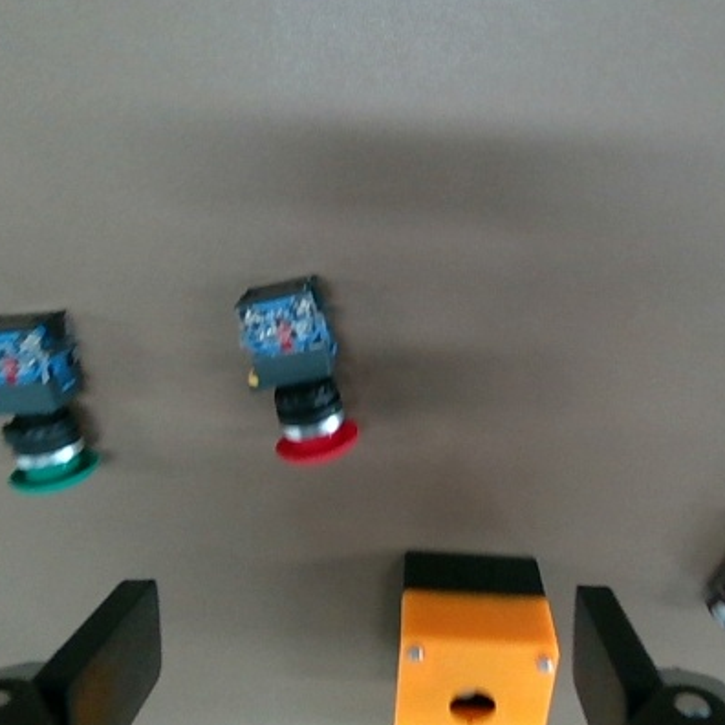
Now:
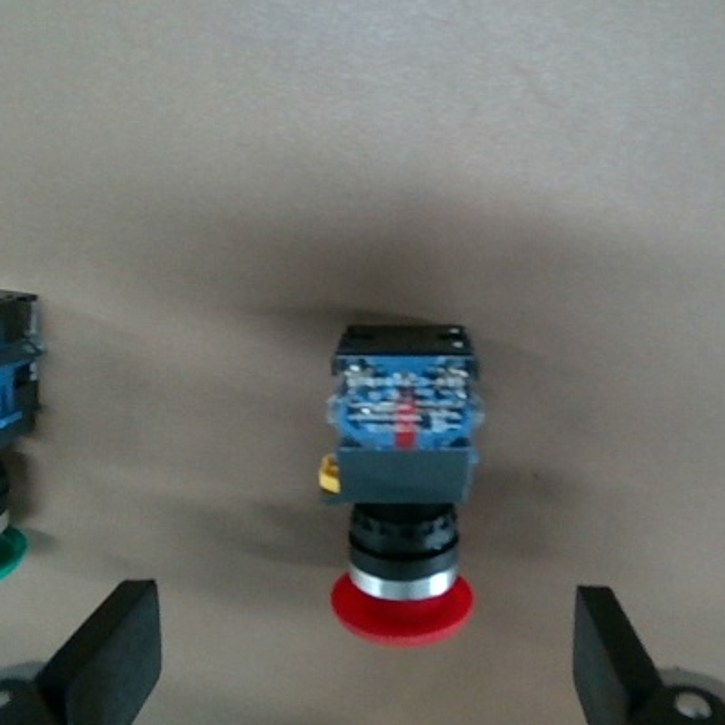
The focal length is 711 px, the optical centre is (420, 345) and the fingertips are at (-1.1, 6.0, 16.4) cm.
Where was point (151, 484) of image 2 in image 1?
[161, 407]
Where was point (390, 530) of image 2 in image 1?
[293, 399]
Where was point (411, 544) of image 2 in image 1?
[307, 405]
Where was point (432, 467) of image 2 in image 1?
[307, 359]
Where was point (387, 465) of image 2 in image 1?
[281, 364]
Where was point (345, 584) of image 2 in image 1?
[282, 437]
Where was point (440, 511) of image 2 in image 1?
[321, 383]
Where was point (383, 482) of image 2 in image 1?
[282, 373]
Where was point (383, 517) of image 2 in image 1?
[288, 393]
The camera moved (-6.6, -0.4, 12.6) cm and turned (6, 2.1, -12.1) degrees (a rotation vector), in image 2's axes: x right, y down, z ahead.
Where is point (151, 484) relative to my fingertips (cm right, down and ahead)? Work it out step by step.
Match in image 1: (161, 407)
Lens distortion: small
With the camera's turn undone = (161, 407) rotated by (-6, -2.1, 12.1) degrees = (113, 424)
Shift in y = 424 - 484 = -60 px
Pixels from centre = 424 - 345 = 79 px
Depth = (focal length * move down - pixels from centre * move ahead) / shift = (711 * (-0.4) - 79 * 12.6) / (-60) = (-284.4 - 995.4) / (-60) = -1279.8 / (-60) = 21.3 cm
Right of the camera = (x - centre x) * depth / focal length = (151 - 420) * 21.3 / 711 = -8.1 cm
Down from the camera = (y - centre y) * depth / focal length = (484 - 345) * 21.3 / 711 = 4.2 cm
Offset = (right, down, depth) - fingertips = (-8.1, 4.2, 21.3) - (-1.1, 6.0, 16.4) = (-7.0, -1.8, 4.9) cm
Would closing now pinch that exact spot? no
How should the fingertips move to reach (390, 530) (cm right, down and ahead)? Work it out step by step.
Match in image 1: (293, 399)
Lens distortion: small
With the camera's turn undone = (293, 399) rotated by (-6, -2.1, 12.1) degrees = (248, 444)
Shift in x = 248 - 390 = -142 px
Pixels from centre = 248 - 420 = -172 px
Depth = (focal length * move right - pixels from centre * move ahead) / shift = (711 * (-6.6) - (-172) * 12.6) / (-142) = (-4692.6 - (-2167.2)) / (-142) = -2525.4 / (-142) = 17.8 cm
Right of the camera = (x - centre x) * depth / focal length = (390 - 420) * 17.8 / 711 = -0.8 cm
Down from the camera = (y - centre y) * depth / focal length = (530 - 345) * 17.8 / 711 = 4.6 cm
Offset = (right, down, depth) - fingertips = (-0.8, 4.6, 17.8) - (-1.1, 6.0, 16.4) = (0.3, -1.4, 1.4) cm
Would closing now pinch that exact spot? maybe
